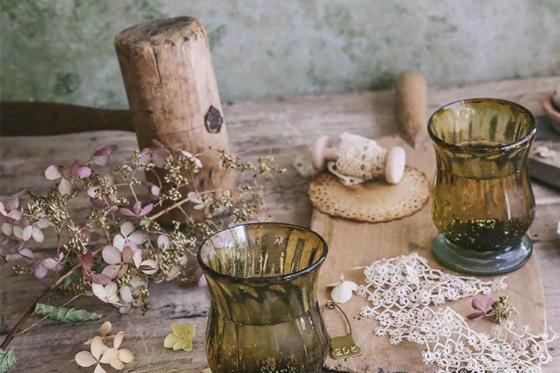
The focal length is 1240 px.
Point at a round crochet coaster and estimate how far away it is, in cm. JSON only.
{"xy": [371, 198], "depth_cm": 107.1}
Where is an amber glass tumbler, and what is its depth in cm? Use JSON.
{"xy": [265, 324], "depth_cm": 80.6}
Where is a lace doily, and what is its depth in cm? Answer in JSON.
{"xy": [448, 328], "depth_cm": 89.8}
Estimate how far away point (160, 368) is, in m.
0.89
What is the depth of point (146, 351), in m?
0.90
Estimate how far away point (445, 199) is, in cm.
95.8
